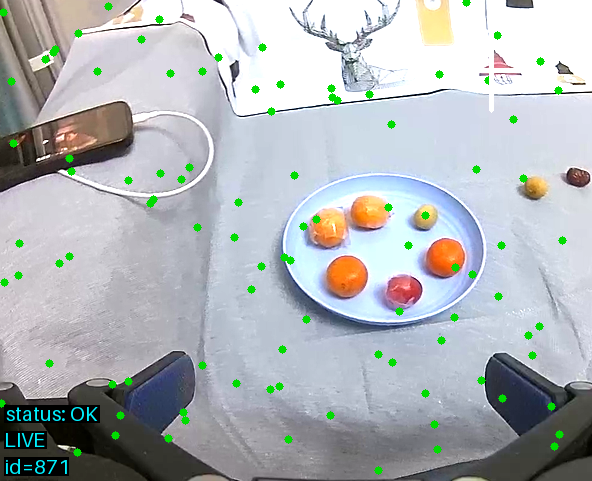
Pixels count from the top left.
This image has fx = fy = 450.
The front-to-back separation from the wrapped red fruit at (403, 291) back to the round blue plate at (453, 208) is 7 centimetres.
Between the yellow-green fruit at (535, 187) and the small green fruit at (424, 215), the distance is 15 centimetres.
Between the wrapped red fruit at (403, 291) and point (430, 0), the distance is 57 centimetres.
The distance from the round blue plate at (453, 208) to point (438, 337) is 15 centimetres.
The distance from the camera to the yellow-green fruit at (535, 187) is 47 centimetres.
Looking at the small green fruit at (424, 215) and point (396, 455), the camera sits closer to point (396, 455).
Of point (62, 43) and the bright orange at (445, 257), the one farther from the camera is point (62, 43).
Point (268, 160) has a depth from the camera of 59 centimetres.
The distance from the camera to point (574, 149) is 53 centimetres.
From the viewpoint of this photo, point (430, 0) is 68 centimetres away.
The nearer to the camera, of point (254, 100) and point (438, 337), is point (438, 337).
